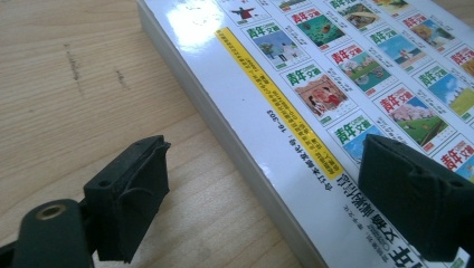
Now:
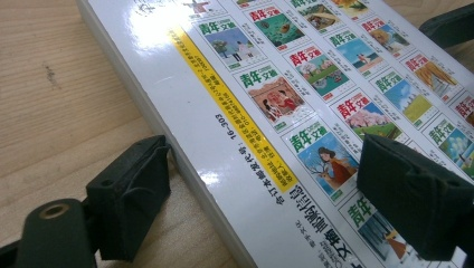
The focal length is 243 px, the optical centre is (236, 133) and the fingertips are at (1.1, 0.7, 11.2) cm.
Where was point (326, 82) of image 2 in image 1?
[368, 78]
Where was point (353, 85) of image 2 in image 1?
[396, 80]
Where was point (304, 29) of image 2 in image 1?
[344, 29]
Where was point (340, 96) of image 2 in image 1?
[382, 92]
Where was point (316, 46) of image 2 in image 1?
[357, 44]
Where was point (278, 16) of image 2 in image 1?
[319, 17]
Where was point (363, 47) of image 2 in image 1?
[405, 43]
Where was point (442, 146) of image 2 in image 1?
out of view
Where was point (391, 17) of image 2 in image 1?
[434, 11]
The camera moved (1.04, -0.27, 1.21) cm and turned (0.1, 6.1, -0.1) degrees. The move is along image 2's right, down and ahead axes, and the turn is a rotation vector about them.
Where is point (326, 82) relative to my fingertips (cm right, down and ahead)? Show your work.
Match in image 1: (368, 78)
Lens distortion: small, but the shift is too small to rely on once the turn is undone
Depth ≈ 12.2 cm
Right of the camera = (x - centre x) · depth / focal length = (326 - 236) · 12.2 / 243 = 4.5 cm
Down from the camera = (y - centre y) · depth / focal length = (82 - 133) · 12.2 / 243 = -2.6 cm
Offset = (right, down, depth) - fingertips = (4.5, -2.6, 12.2) - (1.1, 0.7, 11.2) = (3.4, -3.3, 1.0) cm
Is that point where the fingertips would close? no
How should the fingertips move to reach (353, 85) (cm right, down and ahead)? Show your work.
Match in image 1: (396, 80)
Lens distortion: small
Corrected for the turn = (396, 80) rotated by (-0.1, -6.1, 0.1) degrees = (361, 84)
Shift in x = 361 - 353 = 8 px, too small to triangulate
Depth ≈ 12.6 cm
Right of the camera = (x - centre x) · depth / focal length = (353 - 236) · 12.6 / 243 = 6.1 cm
Down from the camera = (y - centre y) · depth / focal length = (85 - 133) · 12.6 / 243 = -2.5 cm
Offset = (right, down, depth) - fingertips = (6.1, -2.5, 12.6) - (1.1, 0.7, 11.2) = (5.0, -3.2, 1.4) cm
Is that point where the fingertips would close? no
